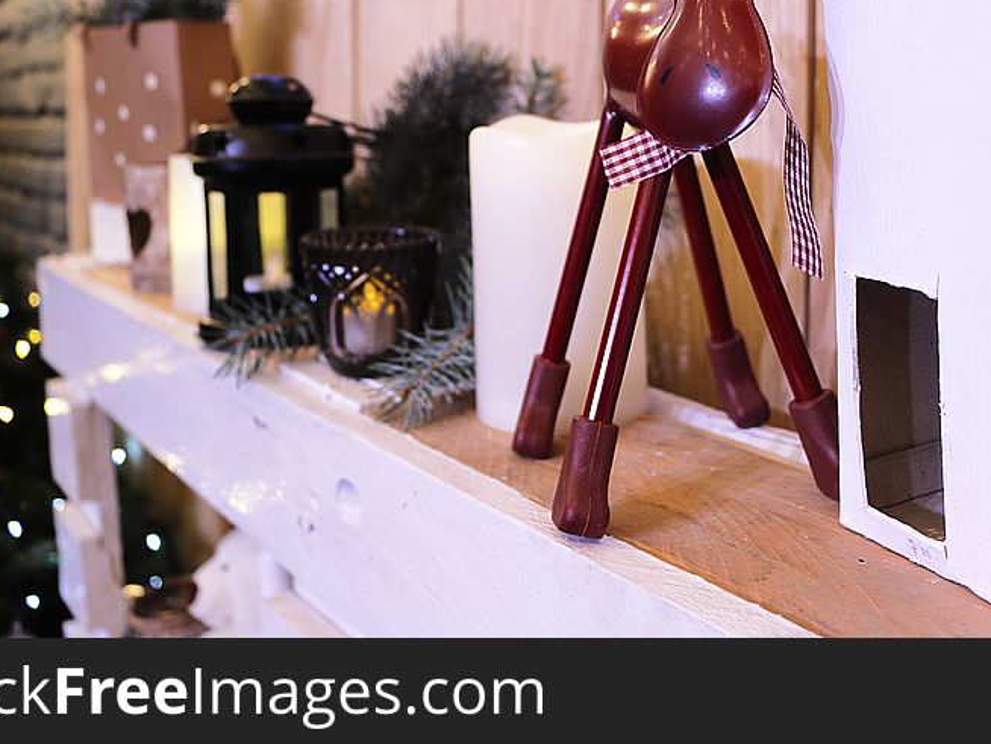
the white pillar candle at (535, 258) real-world length: 15.2 centimetres
range to the black metal lantern at (267, 190): 93.5 centimetres
the cardboard box at (150, 93) physical width: 10.2 centimetres
the checkered ribbon bow span across: 8.6 centimetres
grip width for the black metal lantern at (267, 190): 8.9 centimetres
true distance the white pillar candle at (535, 258) to the pine branch sprig at (431, 364): 8.8 centimetres
the white pillar candle at (535, 258) width, estimated: 7.0 centimetres
the checkered ribbon bow at (794, 179) distance from the black metal lantern at (267, 190): 38.5 centimetres
